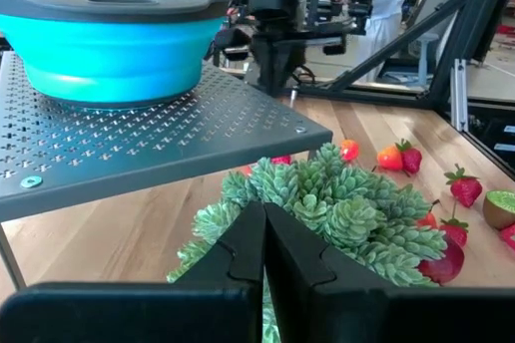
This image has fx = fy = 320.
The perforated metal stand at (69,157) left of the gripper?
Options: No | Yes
Yes
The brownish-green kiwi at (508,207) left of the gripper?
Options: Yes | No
No
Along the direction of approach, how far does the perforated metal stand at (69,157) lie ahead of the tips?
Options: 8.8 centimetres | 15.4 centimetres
8.8 centimetres
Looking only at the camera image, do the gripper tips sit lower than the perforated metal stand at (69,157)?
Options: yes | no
yes
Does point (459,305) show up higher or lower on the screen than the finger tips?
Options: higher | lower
lower
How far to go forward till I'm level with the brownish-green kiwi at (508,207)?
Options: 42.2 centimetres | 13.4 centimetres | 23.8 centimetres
23.8 centimetres
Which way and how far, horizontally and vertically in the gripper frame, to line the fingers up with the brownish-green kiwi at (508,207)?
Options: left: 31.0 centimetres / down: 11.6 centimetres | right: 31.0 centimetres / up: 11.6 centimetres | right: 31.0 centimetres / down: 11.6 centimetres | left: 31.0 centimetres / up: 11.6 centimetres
right: 31.0 centimetres / down: 11.6 centimetres
